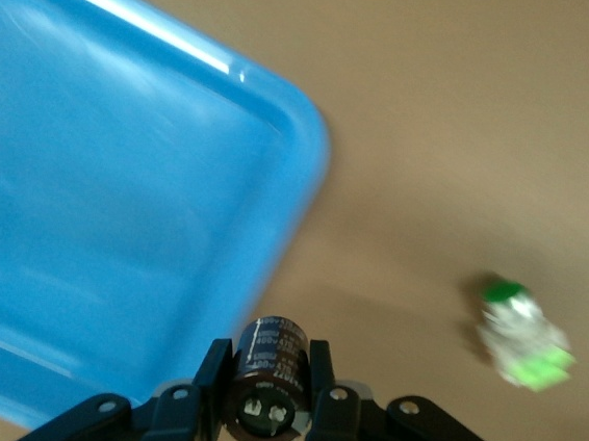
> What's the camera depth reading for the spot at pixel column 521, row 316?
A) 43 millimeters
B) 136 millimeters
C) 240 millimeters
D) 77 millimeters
C)
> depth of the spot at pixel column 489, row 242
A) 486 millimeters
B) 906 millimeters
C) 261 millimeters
C)
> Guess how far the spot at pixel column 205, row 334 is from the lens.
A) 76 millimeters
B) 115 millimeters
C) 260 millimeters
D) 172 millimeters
C)
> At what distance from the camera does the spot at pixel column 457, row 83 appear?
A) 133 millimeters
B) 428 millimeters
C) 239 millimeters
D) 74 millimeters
C)
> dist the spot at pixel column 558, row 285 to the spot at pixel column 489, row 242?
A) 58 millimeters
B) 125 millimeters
A)
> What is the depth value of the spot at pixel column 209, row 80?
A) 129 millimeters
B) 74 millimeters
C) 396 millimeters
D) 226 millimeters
D)
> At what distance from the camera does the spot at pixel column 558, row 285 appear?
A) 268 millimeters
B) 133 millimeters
A)
